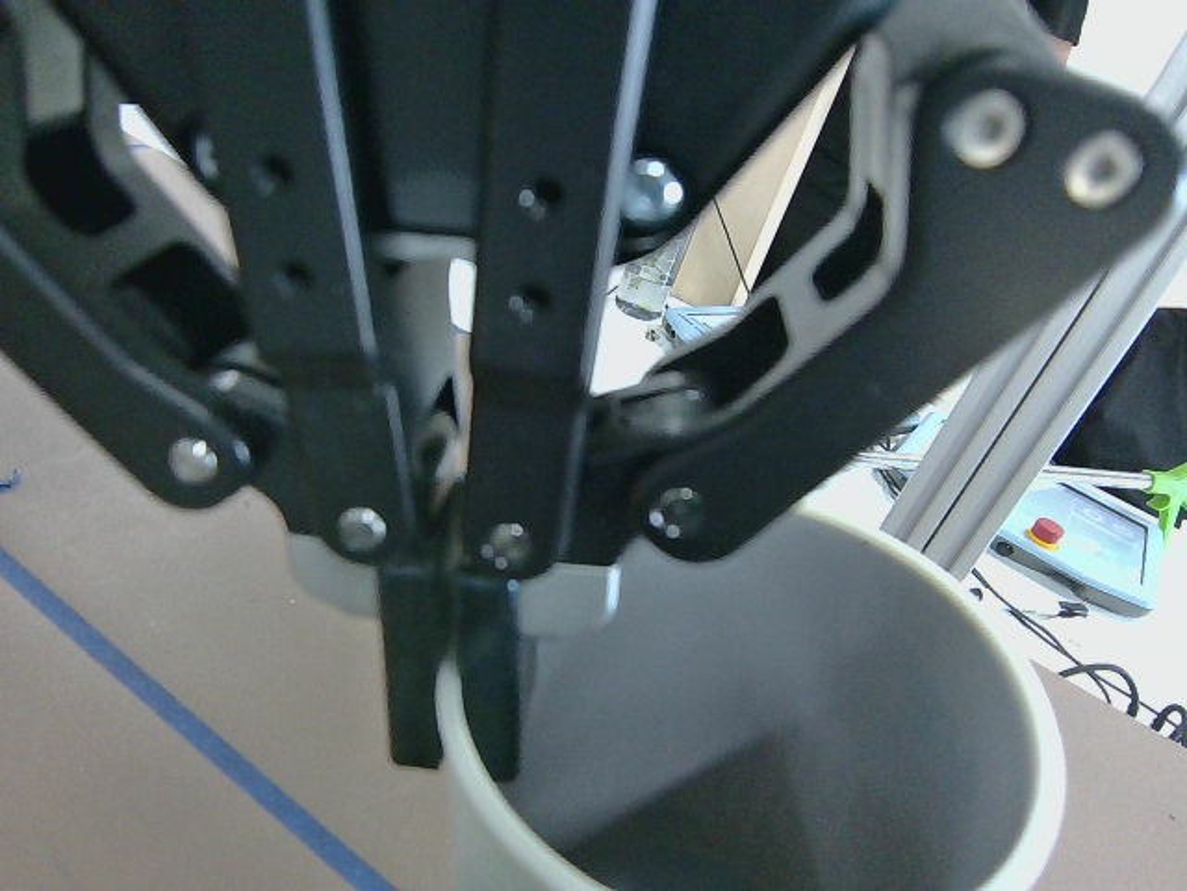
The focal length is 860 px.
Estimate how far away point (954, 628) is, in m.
0.138
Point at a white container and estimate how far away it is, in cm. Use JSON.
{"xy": [813, 704], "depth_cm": 16.9}
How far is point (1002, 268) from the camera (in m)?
0.073
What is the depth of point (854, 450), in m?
0.086
